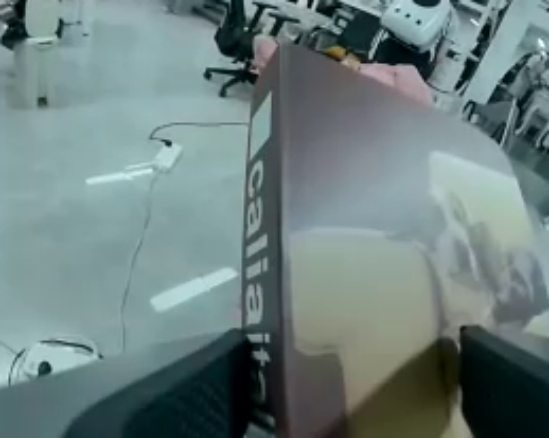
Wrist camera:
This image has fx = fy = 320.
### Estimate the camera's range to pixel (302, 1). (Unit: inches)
roughly 108.4 in

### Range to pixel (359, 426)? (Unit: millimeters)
roughly 76 mm

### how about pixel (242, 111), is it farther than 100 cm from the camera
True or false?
true

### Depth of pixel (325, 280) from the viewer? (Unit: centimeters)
roughly 8.3 cm

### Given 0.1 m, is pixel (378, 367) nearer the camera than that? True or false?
true

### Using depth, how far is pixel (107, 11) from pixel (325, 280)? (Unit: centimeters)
roughly 465.1 cm

